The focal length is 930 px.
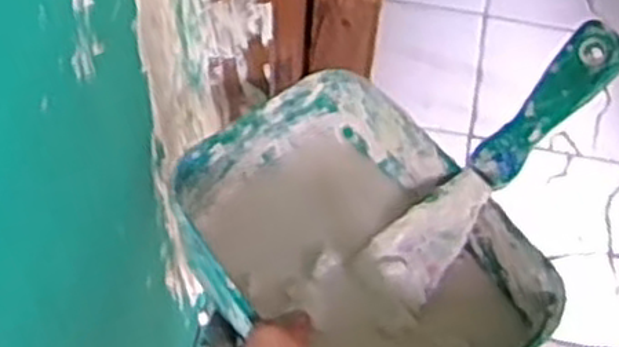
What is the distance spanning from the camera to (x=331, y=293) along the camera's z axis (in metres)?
0.52

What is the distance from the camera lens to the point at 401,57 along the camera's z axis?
6.555 feet

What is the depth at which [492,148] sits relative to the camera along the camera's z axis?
1.613 feet

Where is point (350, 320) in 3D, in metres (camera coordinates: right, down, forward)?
(0.023, 0.081, 0.512)

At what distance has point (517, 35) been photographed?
78.97 inches

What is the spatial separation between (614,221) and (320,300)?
1394mm

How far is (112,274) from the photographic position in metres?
0.49

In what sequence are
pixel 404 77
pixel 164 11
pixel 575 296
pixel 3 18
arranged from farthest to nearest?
pixel 404 77, pixel 575 296, pixel 164 11, pixel 3 18

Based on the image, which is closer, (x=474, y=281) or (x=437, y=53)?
(x=474, y=281)

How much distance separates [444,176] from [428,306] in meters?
0.07

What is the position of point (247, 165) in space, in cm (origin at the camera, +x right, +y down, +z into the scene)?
(-3.7, -0.5, 56.0)

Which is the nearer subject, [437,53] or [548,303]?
[548,303]

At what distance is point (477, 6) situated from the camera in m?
2.02

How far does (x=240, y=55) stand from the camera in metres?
0.54

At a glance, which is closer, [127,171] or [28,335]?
[28,335]

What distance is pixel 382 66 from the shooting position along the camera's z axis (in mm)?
1992

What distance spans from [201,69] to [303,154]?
80mm

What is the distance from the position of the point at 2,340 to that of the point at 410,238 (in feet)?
0.81

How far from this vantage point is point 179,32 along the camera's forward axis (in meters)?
0.53

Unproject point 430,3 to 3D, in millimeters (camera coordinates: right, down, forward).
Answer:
(264, -370, 2040)

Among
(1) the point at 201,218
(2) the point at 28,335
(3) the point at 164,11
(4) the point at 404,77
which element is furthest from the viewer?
(4) the point at 404,77

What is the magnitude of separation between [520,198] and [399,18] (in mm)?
491

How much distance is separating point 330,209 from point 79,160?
7.36 inches
